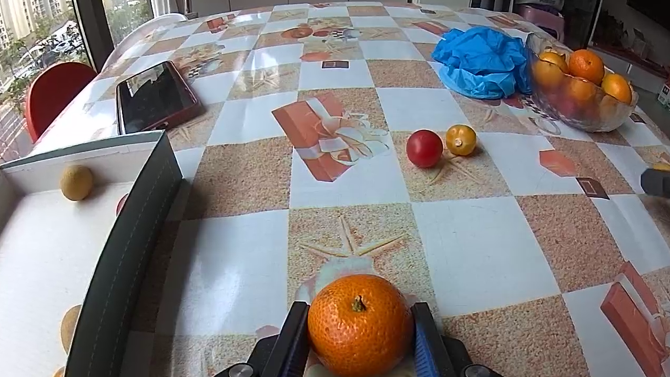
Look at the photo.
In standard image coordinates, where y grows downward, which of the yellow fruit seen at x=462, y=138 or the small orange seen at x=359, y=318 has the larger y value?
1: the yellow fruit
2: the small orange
2
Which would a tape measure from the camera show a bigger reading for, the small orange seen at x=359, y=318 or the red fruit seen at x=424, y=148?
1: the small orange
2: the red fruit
2
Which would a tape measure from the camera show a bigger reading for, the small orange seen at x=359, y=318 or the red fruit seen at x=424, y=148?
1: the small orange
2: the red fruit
2
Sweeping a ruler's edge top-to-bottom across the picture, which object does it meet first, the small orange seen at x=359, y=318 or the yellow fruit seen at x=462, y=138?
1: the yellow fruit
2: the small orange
1
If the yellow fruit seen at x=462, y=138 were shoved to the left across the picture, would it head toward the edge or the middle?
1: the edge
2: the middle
2
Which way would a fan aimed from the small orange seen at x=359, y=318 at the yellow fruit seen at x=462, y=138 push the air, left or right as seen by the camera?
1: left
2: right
2
